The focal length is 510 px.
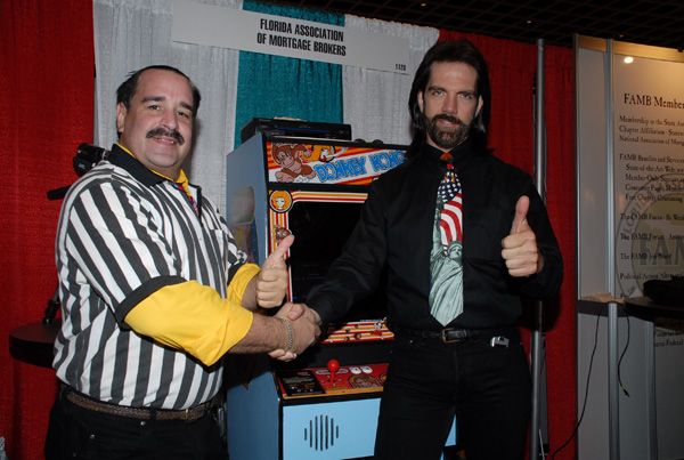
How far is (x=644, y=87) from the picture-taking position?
11.1 ft

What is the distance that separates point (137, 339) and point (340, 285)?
0.76 meters

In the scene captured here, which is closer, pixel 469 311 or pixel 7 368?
pixel 469 311

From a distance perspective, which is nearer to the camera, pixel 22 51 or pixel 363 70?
pixel 22 51

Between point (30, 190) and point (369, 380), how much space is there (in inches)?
80.7

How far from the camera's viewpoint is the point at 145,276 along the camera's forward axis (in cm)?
141

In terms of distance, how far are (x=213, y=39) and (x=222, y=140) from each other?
613 millimetres

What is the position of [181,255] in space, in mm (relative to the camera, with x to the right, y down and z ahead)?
(-521, 82, 1670)

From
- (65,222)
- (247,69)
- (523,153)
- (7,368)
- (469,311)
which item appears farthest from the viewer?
(523,153)

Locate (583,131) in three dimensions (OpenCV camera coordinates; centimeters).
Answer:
(156, -64, 332)

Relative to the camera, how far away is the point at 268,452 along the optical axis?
6.99ft

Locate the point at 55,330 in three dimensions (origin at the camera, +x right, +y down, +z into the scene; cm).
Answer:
(-132, 46, 236)

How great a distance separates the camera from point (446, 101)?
2086 millimetres

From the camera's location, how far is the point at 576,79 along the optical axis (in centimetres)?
326

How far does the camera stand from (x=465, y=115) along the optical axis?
6.89ft

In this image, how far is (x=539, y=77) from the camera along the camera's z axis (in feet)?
10.6

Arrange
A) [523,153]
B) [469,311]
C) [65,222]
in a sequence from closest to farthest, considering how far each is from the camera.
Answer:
[65,222] < [469,311] < [523,153]

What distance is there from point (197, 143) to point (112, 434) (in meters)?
2.02

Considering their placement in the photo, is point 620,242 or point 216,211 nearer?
point 216,211

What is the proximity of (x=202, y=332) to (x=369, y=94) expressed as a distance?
2.57 m

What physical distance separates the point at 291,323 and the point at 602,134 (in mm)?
2638

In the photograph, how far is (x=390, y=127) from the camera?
365 centimetres

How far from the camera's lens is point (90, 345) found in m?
1.53
